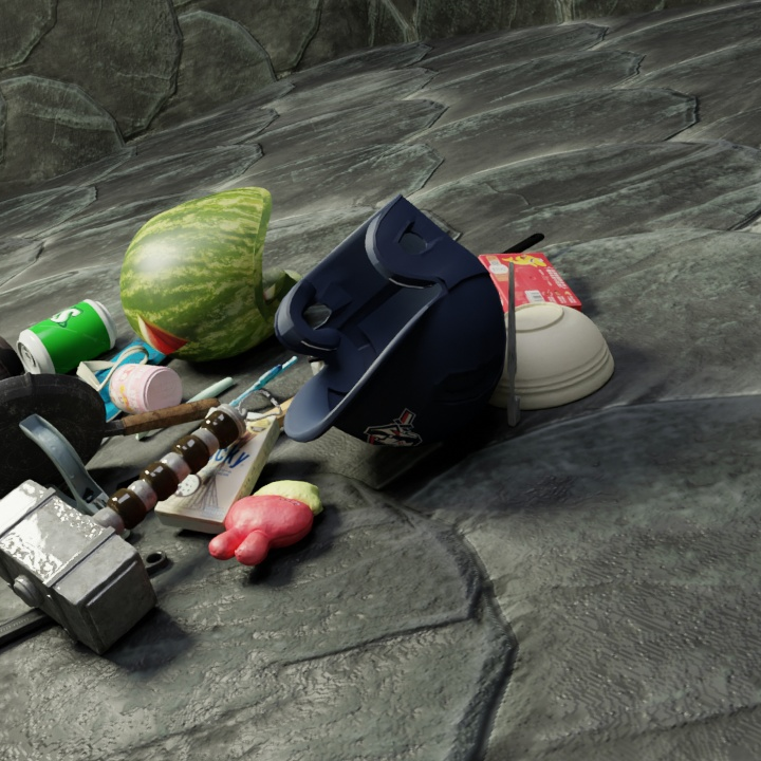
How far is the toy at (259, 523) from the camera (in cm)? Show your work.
Edge pixels: (210, 554), (319, 492)
True span ≈ 12.1 cm
Span in the image = √((319 − 210)² + (554 − 492)²) = 125 px
Focal length ≈ 970 px
Distance = focal length × true span / span in the image = 970 × 12.1 / 125 = 93.9 cm
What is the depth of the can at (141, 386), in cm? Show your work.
Edge pixels: (108, 388), (182, 388)
True span ≈ 9.7 cm
Span in the image = 182 − 108 = 74 px
Distance = focal length × true span / span in the image = 970 × 9.7 / 74 = 127.1 cm
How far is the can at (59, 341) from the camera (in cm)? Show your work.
Edge pixels: (22, 364), (111, 318)
True span ≈ 15.6 cm
Span in the image = √((111 − 22)² + (364 − 318)²) = 100 px
Distance = focal length × true span / span in the image = 970 × 15.6 / 100 = 151.3 cm
